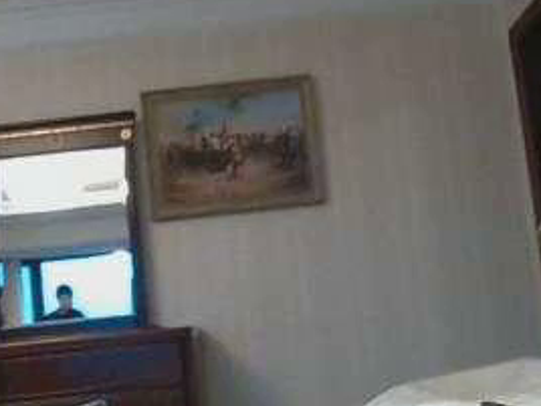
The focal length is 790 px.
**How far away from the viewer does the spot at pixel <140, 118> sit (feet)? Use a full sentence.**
In this image, the depth of the spot at pixel <140, 118> is roughly 12.0 feet.

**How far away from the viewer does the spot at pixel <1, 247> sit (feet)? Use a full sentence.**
In this image, the depth of the spot at pixel <1, 247> is roughly 11.5 feet.

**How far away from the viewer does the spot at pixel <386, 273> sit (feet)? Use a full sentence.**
In this image, the depth of the spot at pixel <386, 273> is roughly 11.7 feet.

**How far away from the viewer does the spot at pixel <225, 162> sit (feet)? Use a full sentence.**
In this image, the depth of the spot at pixel <225, 162> is roughly 11.9 feet.

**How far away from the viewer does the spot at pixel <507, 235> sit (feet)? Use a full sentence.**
In this image, the depth of the spot at pixel <507, 235> is roughly 11.8 feet.

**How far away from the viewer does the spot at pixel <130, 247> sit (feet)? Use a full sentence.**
In this image, the depth of the spot at pixel <130, 247> is roughly 11.6 feet.

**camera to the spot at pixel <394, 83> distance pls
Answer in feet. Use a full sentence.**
Relative to the camera, the spot at pixel <394, 83> sits at a depth of 12.2 feet.

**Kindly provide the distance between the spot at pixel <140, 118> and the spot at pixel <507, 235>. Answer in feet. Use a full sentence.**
The real-world distance between the spot at pixel <140, 118> and the spot at pixel <507, 235> is approximately 5.8 feet.

